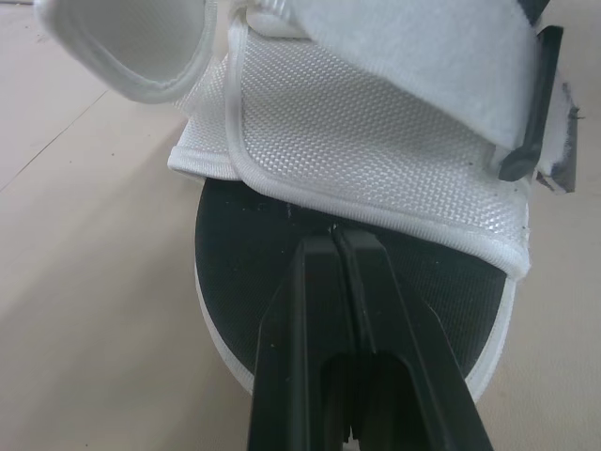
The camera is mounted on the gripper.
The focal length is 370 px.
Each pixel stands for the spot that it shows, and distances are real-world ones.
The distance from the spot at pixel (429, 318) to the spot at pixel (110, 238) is 13 cm.
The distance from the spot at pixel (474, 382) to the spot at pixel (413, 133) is 6 cm.
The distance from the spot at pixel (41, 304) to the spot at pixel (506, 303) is 16 cm.
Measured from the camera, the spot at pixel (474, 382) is 9 cm away.
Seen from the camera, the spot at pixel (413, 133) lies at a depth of 9 cm.
